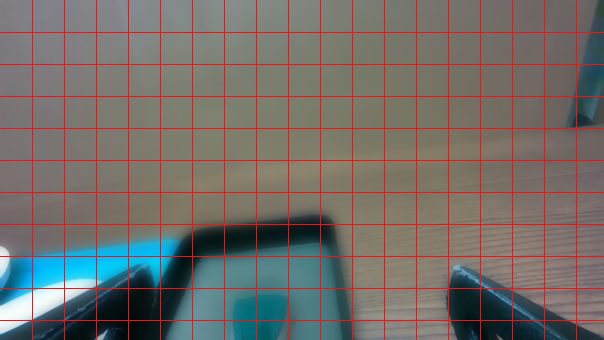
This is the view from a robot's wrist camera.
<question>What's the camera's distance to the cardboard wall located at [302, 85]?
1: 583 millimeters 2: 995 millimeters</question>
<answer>1</answer>
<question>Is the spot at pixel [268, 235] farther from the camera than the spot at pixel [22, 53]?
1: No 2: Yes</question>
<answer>1</answer>
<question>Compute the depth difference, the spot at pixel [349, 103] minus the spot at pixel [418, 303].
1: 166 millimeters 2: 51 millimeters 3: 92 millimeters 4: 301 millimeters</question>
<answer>4</answer>
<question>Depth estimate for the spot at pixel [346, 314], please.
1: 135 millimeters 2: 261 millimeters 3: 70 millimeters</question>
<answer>2</answer>
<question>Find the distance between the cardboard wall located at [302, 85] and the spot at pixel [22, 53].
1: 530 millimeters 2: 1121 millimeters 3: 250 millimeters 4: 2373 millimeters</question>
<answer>1</answer>
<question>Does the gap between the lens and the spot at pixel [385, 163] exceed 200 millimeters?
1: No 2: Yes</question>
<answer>2</answer>
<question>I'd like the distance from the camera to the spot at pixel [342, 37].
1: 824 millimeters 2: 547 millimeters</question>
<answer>2</answer>
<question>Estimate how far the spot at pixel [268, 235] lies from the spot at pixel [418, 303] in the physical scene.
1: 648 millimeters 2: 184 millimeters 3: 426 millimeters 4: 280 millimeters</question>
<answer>2</answer>
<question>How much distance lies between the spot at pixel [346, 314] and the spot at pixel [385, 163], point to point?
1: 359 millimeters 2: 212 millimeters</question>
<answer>1</answer>
